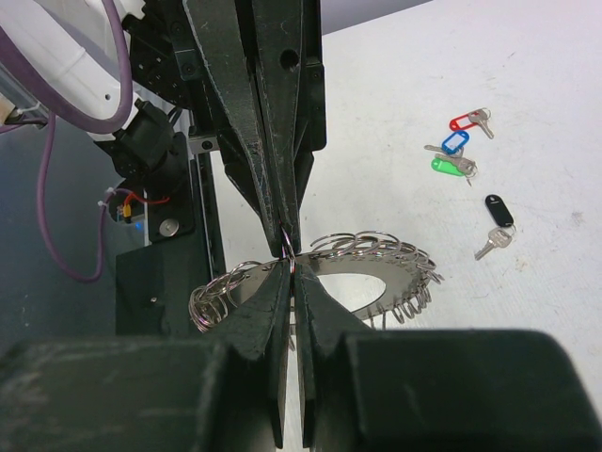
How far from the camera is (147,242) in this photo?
541 millimetres

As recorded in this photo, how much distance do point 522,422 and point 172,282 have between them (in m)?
0.511

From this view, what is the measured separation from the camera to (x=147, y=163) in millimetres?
471

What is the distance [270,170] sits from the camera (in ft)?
0.510

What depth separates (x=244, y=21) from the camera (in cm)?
15.2

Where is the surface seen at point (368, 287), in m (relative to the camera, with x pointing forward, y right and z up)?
(0.448, 0.084, -0.076)

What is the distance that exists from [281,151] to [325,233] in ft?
1.142

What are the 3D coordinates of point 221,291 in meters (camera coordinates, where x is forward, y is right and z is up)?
(0.178, -0.037, -0.032)

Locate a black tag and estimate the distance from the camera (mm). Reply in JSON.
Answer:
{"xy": [499, 209], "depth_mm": 464}

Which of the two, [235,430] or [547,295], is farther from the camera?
[547,295]

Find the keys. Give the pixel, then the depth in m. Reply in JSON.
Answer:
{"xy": [454, 142], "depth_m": 0.523}

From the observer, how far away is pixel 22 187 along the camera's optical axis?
64.1 centimetres

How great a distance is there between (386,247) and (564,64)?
1.929 feet

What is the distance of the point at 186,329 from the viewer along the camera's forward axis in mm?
468

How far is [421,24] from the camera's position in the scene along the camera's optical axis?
0.657m

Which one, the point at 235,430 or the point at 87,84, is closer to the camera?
the point at 235,430

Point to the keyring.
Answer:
(331, 276)

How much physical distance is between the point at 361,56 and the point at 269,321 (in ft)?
2.141

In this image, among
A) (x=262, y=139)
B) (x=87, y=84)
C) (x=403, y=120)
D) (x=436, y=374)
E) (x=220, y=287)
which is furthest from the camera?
(x=403, y=120)

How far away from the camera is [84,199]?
603 millimetres
